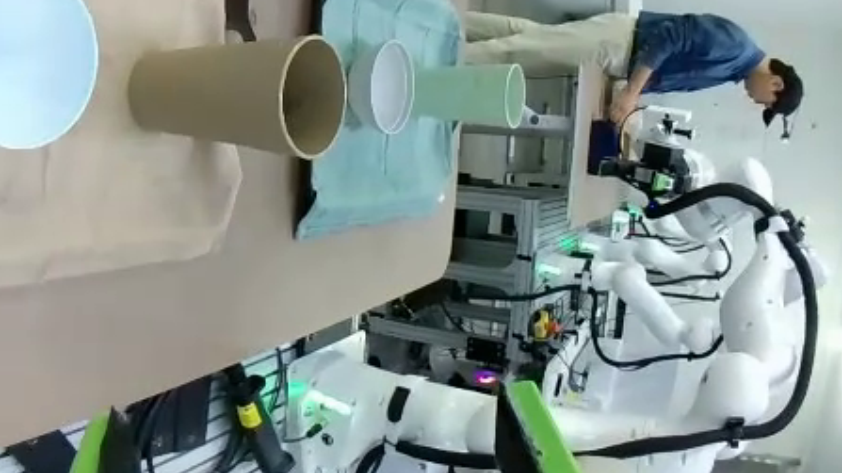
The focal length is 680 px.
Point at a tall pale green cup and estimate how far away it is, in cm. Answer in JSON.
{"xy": [485, 93], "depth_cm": 87.8}
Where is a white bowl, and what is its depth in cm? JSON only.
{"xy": [19, 42], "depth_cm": 39.9}
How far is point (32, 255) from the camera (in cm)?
44.6
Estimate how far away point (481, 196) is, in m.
2.469
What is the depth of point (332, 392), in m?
1.048
